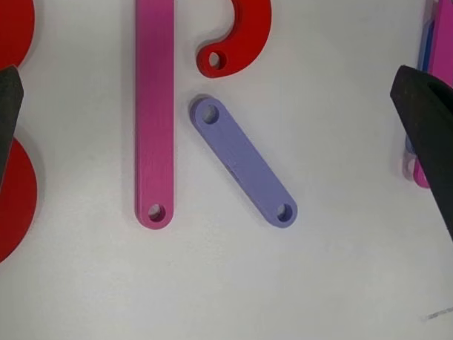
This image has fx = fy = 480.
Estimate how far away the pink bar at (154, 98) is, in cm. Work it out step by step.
Real size: about 1.9 cm
Opposite edges: (136, 98), (173, 98)
Apparent size = 173 - 136 = 37 px
Depth = focal length * real size / apparent size = 480 * 1.9 / 37 = 24.6 cm
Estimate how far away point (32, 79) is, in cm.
22.4
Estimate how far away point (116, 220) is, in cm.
23.8
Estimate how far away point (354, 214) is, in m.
0.289
